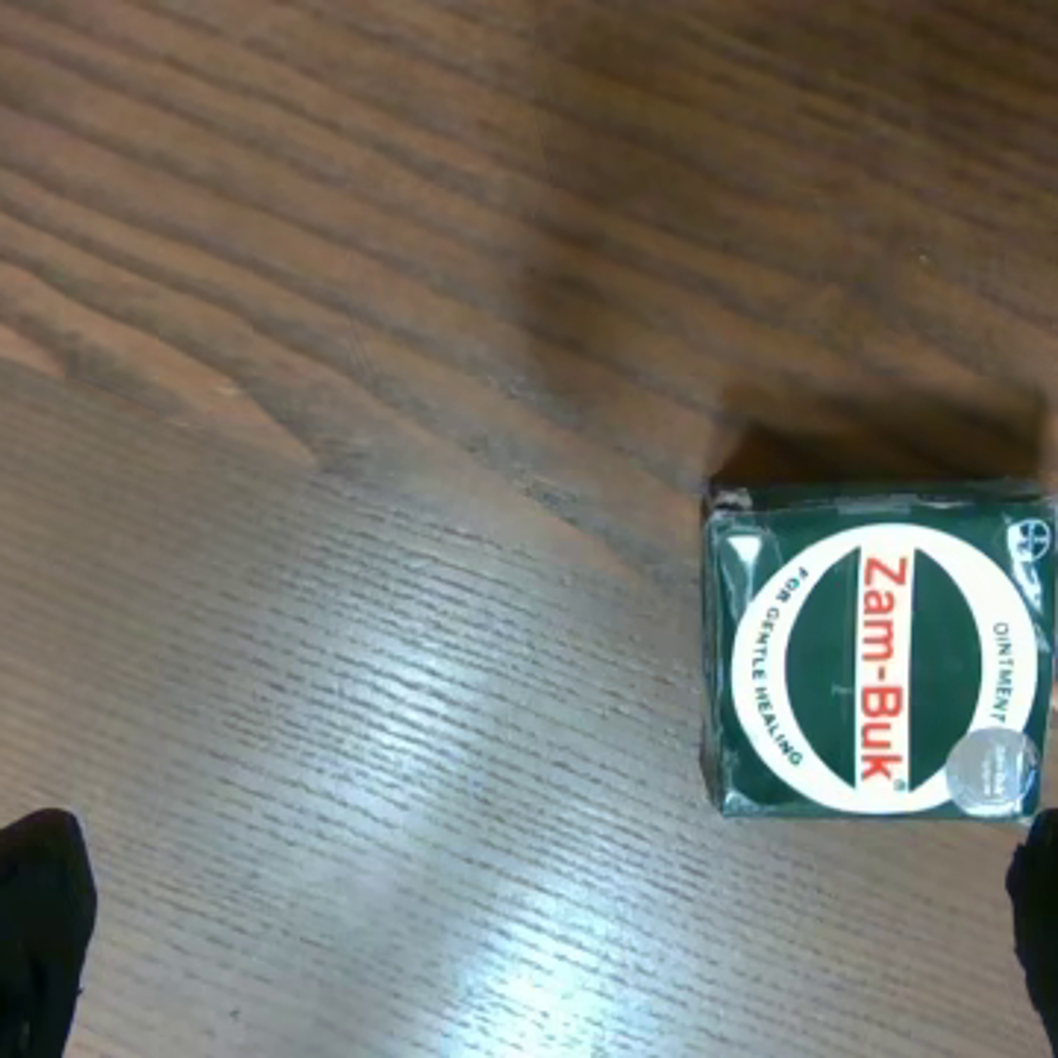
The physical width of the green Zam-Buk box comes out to 2.4 in.
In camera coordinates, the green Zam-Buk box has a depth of 6.8 in.
